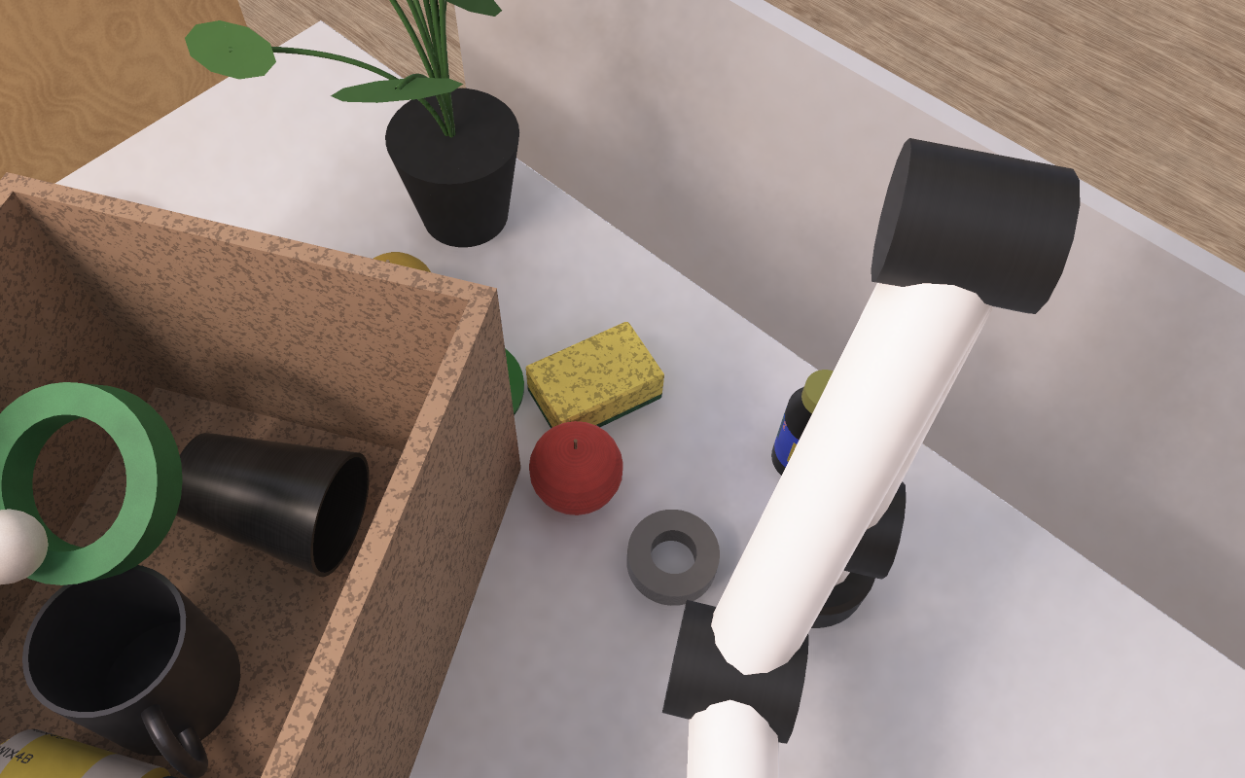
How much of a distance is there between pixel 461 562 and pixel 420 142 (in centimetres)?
34.1

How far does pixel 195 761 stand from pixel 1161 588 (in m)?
0.855

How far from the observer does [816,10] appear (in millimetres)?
2000

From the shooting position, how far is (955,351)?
422 mm

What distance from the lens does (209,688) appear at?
23.45 inches

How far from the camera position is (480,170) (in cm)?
75.5

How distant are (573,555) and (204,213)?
44.6 cm

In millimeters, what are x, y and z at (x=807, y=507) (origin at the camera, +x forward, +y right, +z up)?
(461, 86, -55)

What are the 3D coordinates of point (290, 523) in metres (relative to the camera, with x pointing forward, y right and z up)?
(0.620, -0.208, -0.085)

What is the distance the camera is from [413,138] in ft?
2.527

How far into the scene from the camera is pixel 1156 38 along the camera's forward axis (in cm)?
198.3

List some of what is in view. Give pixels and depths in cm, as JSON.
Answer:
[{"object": "cup", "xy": [276, 497], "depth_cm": 62.3}]

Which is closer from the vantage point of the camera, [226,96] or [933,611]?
[933,611]

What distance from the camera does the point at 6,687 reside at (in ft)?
2.084

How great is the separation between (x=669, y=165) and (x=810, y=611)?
659mm

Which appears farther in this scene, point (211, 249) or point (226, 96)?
point (226, 96)

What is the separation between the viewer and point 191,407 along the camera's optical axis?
74.5 cm

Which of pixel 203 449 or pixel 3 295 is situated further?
pixel 203 449
